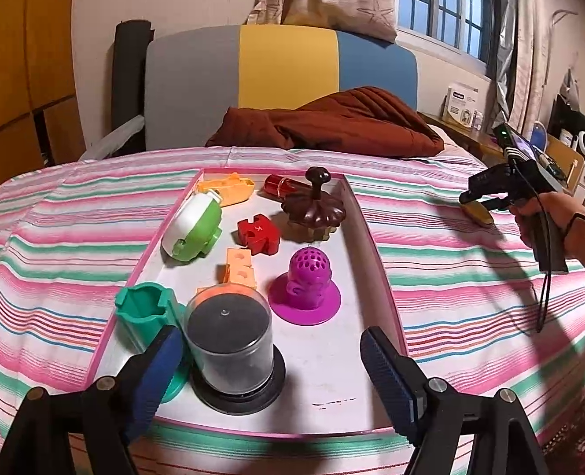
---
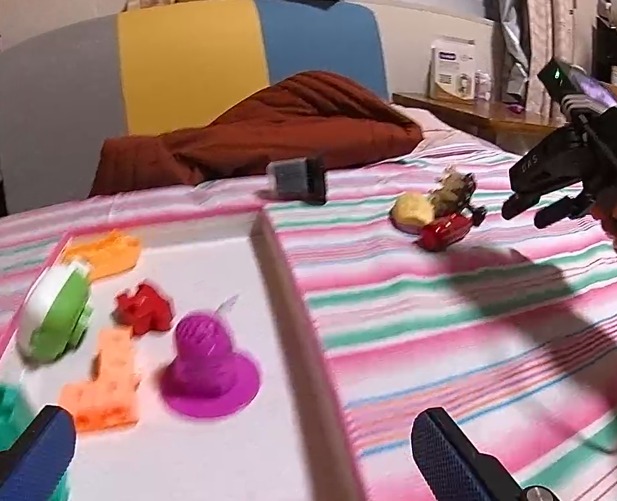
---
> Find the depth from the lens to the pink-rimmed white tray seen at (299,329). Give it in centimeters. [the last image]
Close to 23.3 cm.
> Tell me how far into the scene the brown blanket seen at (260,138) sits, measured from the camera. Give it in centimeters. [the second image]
55.2 cm or so.
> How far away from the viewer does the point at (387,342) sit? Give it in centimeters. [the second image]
Around 24.6 cm.
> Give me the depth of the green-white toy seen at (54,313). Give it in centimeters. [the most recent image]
Roughly 19.7 cm.
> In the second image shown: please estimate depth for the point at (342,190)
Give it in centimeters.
Roughly 50.3 cm from the viewpoint.
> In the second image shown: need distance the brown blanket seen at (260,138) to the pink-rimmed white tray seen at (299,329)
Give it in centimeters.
Approximately 38.3 cm.
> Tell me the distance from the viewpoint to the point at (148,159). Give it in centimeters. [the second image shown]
The camera is 51.5 cm from the point at (148,159).
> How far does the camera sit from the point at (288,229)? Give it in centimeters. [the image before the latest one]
Its depth is about 28.1 cm.
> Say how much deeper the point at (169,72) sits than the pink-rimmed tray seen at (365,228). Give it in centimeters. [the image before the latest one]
56.8 cm more distance.
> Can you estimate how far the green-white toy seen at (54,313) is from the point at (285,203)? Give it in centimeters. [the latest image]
About 29.8 cm.
